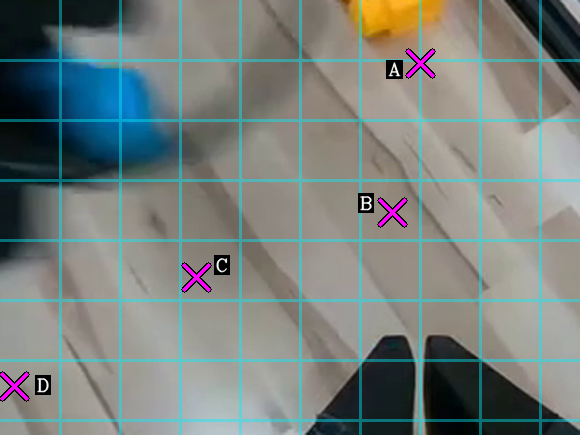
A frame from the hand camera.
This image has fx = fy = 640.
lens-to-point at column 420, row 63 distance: 42.6 cm.
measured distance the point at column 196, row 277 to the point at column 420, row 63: 20.2 cm.
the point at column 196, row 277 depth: 40.4 cm.
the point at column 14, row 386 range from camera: 39.8 cm.
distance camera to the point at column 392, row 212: 40.0 cm.
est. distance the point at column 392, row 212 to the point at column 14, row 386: 25.2 cm.
